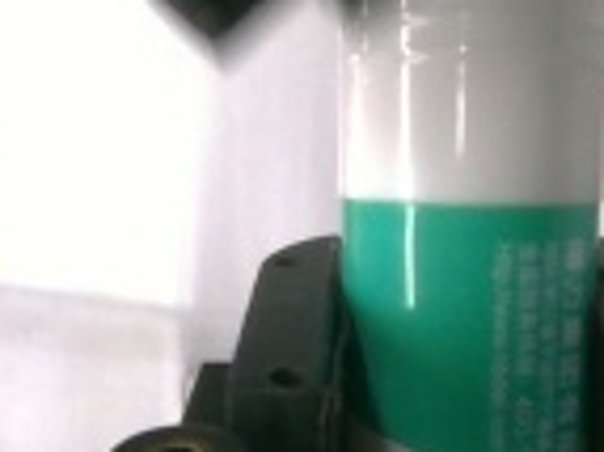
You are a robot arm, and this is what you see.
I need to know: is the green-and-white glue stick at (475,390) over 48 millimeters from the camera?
yes
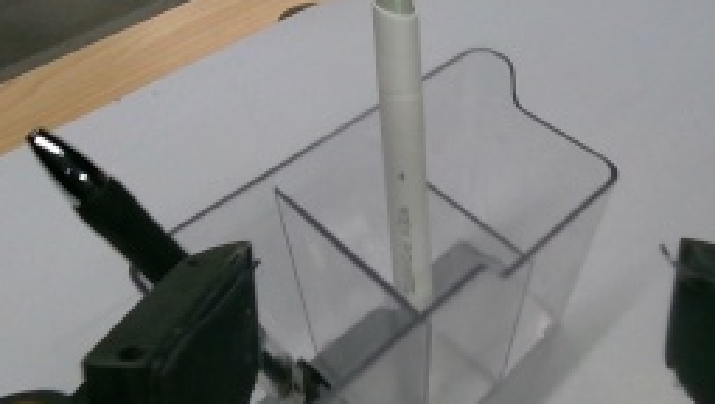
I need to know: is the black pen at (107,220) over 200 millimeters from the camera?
no
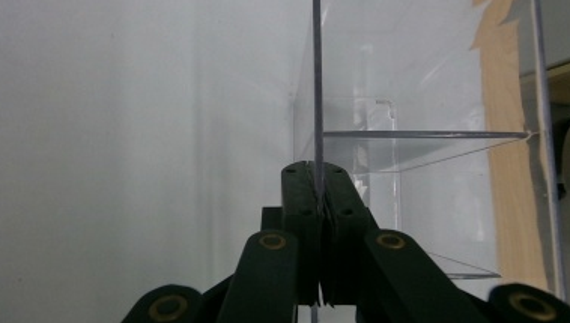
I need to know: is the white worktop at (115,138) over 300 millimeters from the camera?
no
